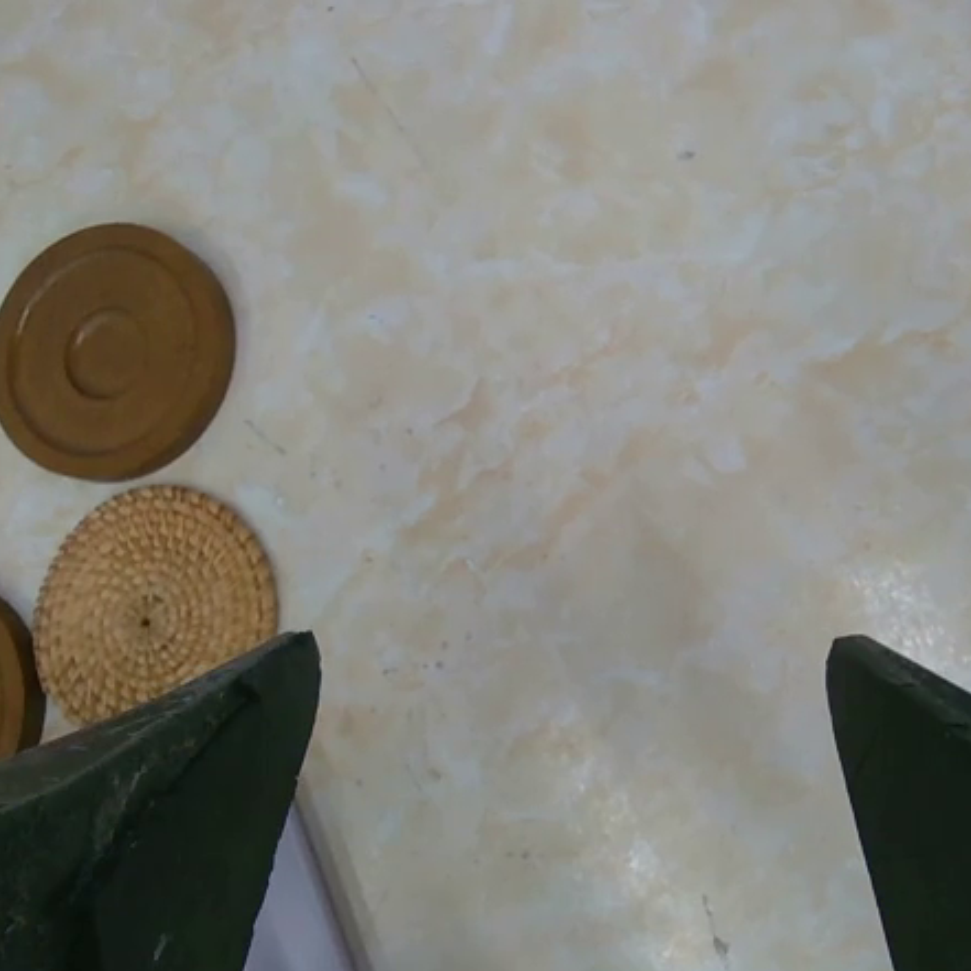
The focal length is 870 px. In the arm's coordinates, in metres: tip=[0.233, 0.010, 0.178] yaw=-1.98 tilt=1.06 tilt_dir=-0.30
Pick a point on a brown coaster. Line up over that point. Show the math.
Brown coaster: pixel (113, 331)
Spot straight below the gripper: (667, 672)
Offset right in the picture: about -0.228 m
Offset up in the picture: about 0.142 m
Picture right, in the arm's axes = (cos(yaw), sin(yaw)) = (cos(-1.98), sin(-1.98)) = (-0.398, -0.917)
Picture up, in the arm's axes = (-sin(yaw), cos(yaw)) = (0.917, -0.398)
Move = offset right * picture right + offset up * picture up = -0.228 * (-0.398, -0.917) + 0.142 * (0.917, -0.398) = (0.221, 0.153) m
New position = tip + move = (0.233, 0.010) + (0.221, 0.153) = (0.454, 0.163) m
Distance to move = sqrt(0.221^2 + 0.153^2) = 0.269 m
Lined up before the move (within 0.02 m)? 0.269 >= 0.02, so no
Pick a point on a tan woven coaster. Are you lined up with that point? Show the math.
Tan woven coaster: pixel (161, 588)
Spot straight below the gripper: (667, 672)
Offset right in the picture: about -0.201 m
Offset up in the picture: about 0.034 m
Picture right, in the arm's axes = (cos(yaw), sin(yaw)) = (cos(-1.98), sin(-1.98)) = (-0.398, -0.917)
Picture up, in the arm's axes = (-sin(yaw), cos(yaw)) = (0.917, -0.398)
Move = offset right * picture right + offset up * picture up = -0.201 * (-0.398, -0.917) + 0.034 * (0.917, -0.398) = (0.111, 0.171) m
New position = tip + move = (0.233, 0.010) + (0.111, 0.171) = (0.344, 0.181) m
Distance to move = sqrt(0.111^2 + 0.171^2) = 0.204 m
Lined up (within 0.02 m)? 0.204 >= 0.02, so no
